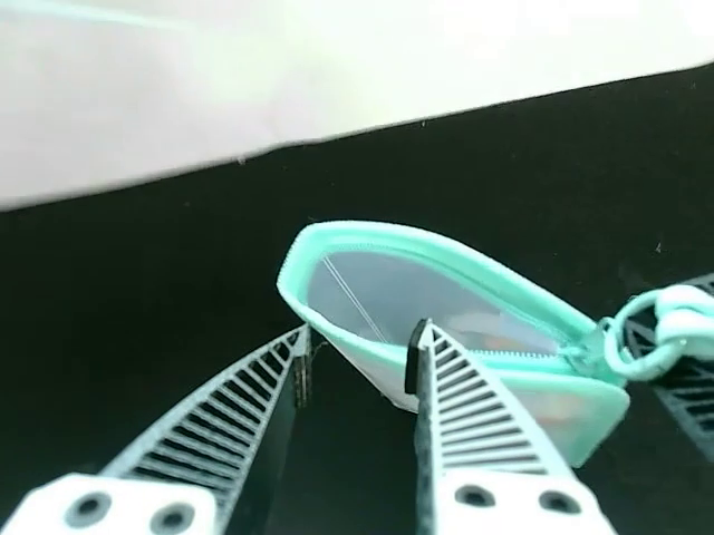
* **depth order the spot at column 382, row 206 vs the spot at column 232, row 438 - farther:** The spot at column 382, row 206.
* **the spot at column 490, row 181 range from camera:** 44 cm.
* **more distant of the spot at column 604, row 281 / the spot at column 551, row 127:** The spot at column 551, row 127.
